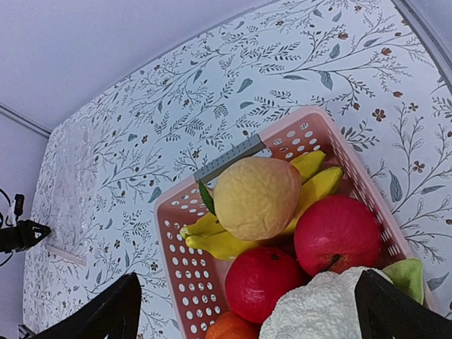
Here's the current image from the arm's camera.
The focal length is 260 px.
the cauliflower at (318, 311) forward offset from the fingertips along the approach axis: 2.1 cm
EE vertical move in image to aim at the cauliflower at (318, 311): Down
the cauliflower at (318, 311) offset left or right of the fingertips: 4.5 cm to the right
